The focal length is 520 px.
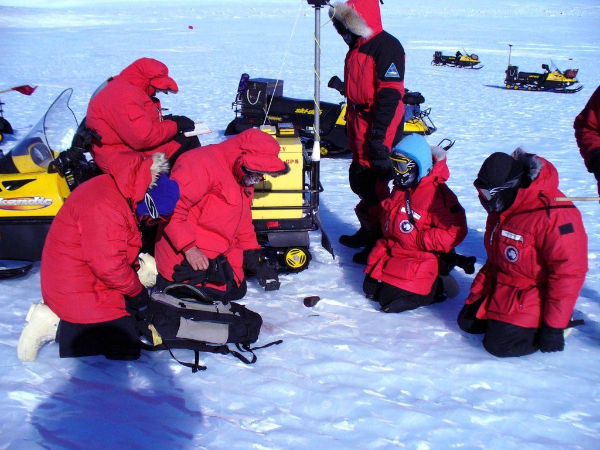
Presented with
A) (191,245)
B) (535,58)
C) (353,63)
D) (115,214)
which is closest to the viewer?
(115,214)

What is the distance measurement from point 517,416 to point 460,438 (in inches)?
12.7

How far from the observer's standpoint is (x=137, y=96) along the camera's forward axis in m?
3.45

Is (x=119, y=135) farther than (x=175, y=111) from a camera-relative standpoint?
No

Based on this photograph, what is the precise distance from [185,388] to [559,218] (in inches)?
79.2

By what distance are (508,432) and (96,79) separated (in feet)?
42.6

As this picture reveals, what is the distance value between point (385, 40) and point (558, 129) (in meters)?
6.11

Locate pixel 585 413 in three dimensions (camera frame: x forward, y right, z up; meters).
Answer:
(2.35, 1.30, -0.86)

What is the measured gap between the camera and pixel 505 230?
2.73 meters

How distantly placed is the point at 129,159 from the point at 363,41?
201cm

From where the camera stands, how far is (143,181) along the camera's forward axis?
8.09 feet

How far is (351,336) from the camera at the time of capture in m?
3.00

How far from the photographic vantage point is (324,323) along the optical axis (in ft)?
10.3

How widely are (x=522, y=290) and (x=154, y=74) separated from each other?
2.73 metres

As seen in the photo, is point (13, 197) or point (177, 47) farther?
point (177, 47)

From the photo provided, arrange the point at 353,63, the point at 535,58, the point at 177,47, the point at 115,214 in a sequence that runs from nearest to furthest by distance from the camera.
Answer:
1. the point at 115,214
2. the point at 353,63
3. the point at 535,58
4. the point at 177,47

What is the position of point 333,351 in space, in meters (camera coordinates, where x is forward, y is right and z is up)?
(2.84, 0.18, -0.69)

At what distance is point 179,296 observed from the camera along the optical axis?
2891 mm

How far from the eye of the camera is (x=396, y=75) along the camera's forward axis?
3590mm

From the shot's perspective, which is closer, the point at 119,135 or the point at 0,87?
the point at 119,135

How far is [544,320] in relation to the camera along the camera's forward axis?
2650mm

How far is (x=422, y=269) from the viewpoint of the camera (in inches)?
127

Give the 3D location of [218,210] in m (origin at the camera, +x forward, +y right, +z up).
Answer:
(3.00, -0.47, 0.08)
